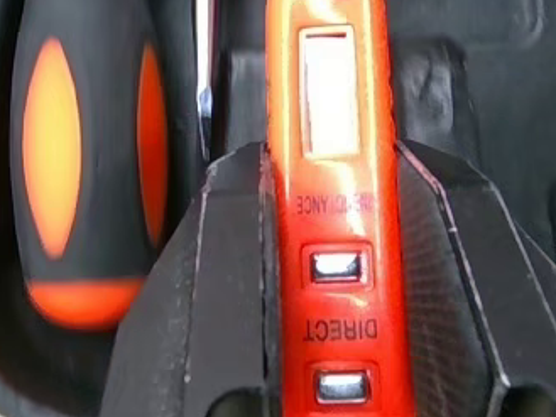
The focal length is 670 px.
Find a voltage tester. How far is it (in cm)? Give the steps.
Pixel: (328, 44)
Edges: (268, 85), (389, 78)
Apparent size = √((389 - 268)² + (85 - 78)²) = 121 px
Physical size ≈ 1.7 cm
Depth = focal length · physical size / apparent size = 670 · 1.7 / 121 = 9.4 cm
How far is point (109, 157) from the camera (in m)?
0.10
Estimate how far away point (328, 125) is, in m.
0.09
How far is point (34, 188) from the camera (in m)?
0.10
